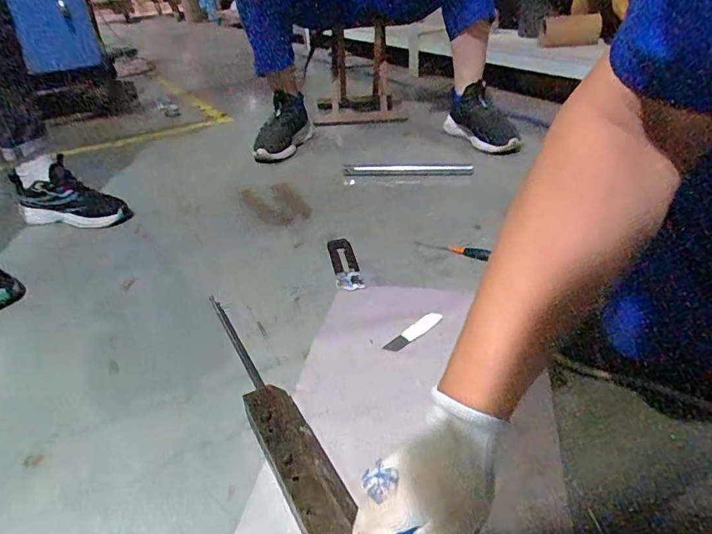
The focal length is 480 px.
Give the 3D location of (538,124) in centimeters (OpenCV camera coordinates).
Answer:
(48.8, -38.3, 129.2)

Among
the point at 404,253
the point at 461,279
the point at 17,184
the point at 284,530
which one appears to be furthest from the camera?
the point at 17,184

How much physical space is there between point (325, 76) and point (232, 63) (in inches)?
43.29

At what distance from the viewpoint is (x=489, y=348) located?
1.129ft

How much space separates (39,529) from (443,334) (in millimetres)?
490

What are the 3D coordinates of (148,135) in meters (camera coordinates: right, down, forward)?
(-0.672, -0.426, 1.539)

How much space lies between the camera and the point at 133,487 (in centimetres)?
48.2

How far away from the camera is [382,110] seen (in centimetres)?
147.6

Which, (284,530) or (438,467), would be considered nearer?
(438,467)

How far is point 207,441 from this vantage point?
0.53 m

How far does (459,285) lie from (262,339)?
0.30 m

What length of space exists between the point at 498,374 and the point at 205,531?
0.32 metres

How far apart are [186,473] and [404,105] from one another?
1274 mm

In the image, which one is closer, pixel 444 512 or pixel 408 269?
pixel 444 512

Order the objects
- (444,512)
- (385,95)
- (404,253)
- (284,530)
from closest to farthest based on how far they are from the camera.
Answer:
(444,512) → (284,530) → (404,253) → (385,95)

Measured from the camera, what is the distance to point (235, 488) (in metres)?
0.48

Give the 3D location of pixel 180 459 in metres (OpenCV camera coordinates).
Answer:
(-0.187, 0.206, 0.508)

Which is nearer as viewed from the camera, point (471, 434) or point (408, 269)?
point (471, 434)

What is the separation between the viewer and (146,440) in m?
0.53

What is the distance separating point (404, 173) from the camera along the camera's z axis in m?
1.11

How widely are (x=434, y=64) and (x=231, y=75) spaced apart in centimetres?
122.1

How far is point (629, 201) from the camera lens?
0.32 metres

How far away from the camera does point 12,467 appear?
1.698ft
